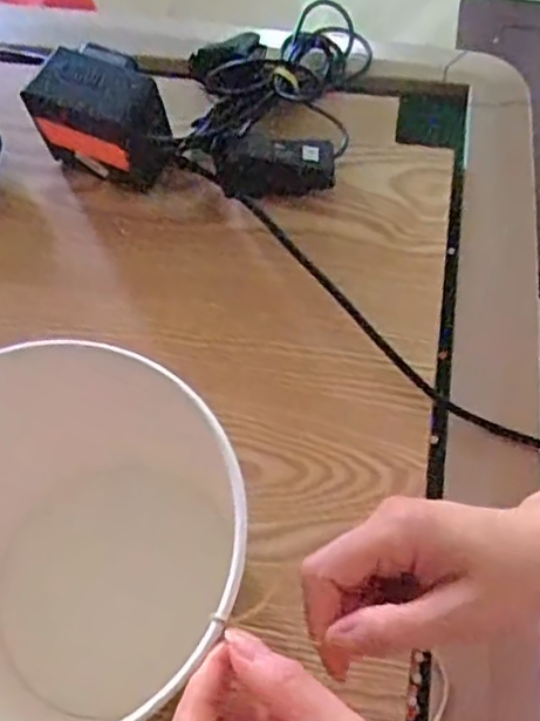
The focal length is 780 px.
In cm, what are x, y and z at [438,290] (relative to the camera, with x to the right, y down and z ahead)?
(10.9, -4.5, 49.6)

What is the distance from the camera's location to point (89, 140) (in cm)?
50.6

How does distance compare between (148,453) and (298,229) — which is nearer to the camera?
(148,453)

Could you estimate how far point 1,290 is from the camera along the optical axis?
1.720 ft

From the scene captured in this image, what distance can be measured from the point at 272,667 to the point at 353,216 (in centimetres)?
33.0

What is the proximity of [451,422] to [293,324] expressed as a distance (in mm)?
115

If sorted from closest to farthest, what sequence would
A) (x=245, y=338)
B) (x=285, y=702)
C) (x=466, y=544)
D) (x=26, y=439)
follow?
(x=285, y=702) → (x=466, y=544) → (x=26, y=439) → (x=245, y=338)

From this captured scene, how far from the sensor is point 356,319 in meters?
0.473

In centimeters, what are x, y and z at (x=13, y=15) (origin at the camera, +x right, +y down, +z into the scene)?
(-21.0, -28.3, 63.9)

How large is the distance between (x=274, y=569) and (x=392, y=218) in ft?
0.793

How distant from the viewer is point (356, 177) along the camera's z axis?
531mm

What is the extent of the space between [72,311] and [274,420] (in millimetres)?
154

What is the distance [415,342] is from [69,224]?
251 mm

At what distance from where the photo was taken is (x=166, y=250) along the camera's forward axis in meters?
0.527

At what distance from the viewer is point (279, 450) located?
0.457m

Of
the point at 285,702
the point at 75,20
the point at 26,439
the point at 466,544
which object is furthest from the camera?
the point at 75,20

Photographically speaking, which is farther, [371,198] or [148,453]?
[371,198]

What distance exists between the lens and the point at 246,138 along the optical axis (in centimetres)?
50.5

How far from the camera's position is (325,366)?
480 millimetres

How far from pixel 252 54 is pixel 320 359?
0.228 meters

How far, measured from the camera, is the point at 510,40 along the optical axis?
3.337 feet

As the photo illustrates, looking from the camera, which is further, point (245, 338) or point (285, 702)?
point (245, 338)

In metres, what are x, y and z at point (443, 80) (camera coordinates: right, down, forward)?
(0.131, -0.211, 0.579)
